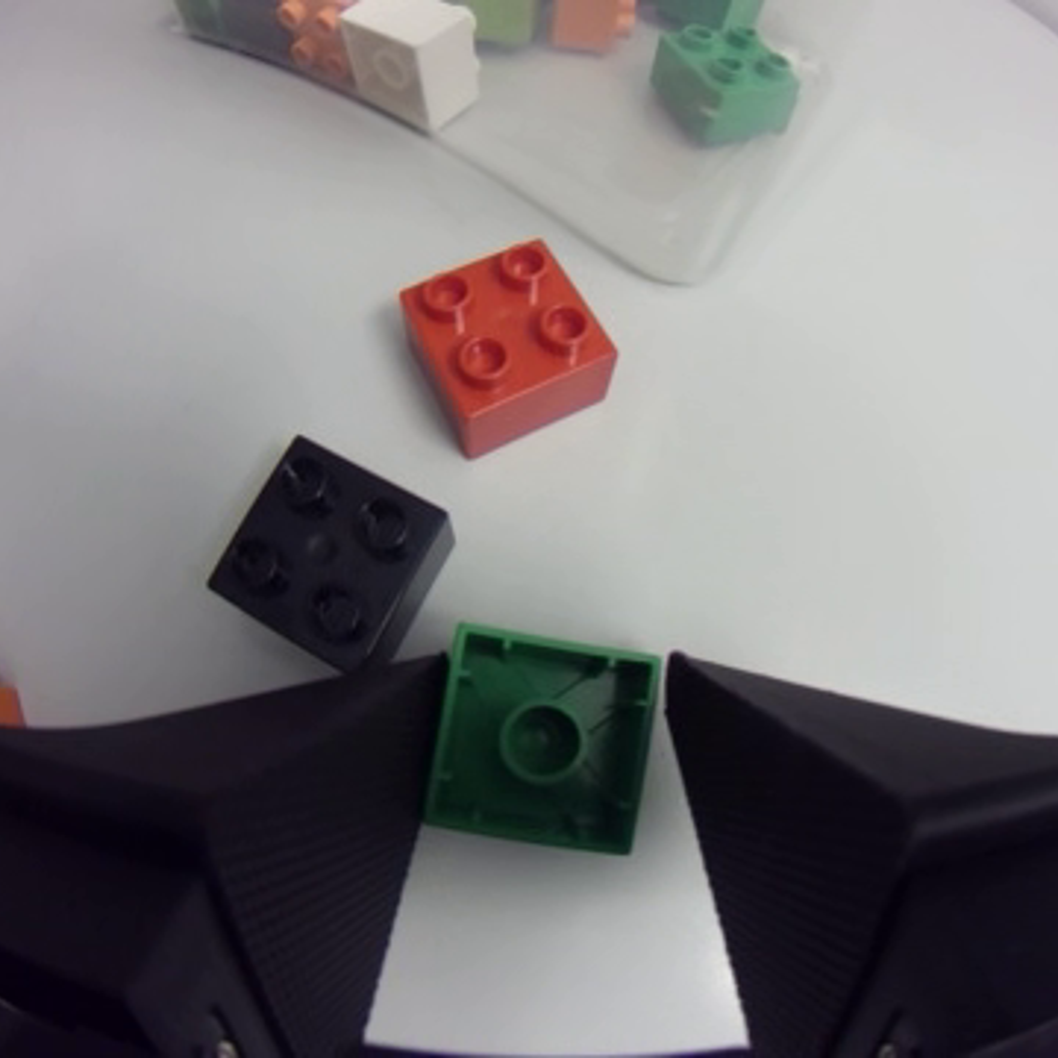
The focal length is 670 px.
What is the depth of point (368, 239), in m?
0.148
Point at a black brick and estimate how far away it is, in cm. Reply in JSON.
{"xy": [330, 551], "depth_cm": 10.5}
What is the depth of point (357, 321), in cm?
14.0
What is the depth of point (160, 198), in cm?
14.9
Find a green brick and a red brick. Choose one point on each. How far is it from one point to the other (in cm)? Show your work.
Green brick: at (545, 733), depth ≈ 11.3 cm
Red brick: at (509, 348), depth ≈ 11.6 cm
Gap across the image ≈ 6.8 cm
Depth gap = 11.6 − 11.3 = 0.3 cm
Total distance = √(gap across the image² + depth gap²) = √(6.8² + 0.3²) = 6.8 cm
